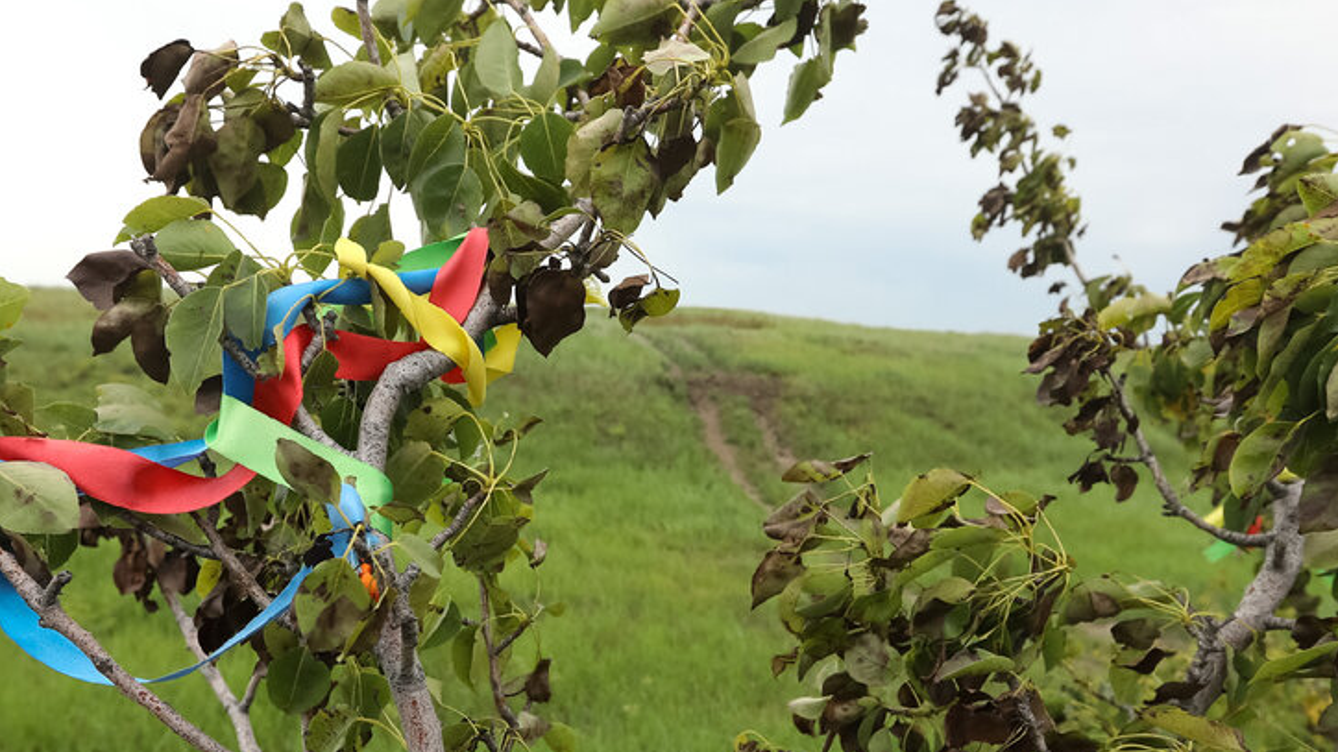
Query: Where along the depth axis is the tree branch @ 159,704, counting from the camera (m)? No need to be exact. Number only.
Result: 0.64
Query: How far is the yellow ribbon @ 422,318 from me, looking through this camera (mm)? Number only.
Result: 675
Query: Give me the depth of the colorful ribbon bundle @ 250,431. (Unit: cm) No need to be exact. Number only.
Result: 65
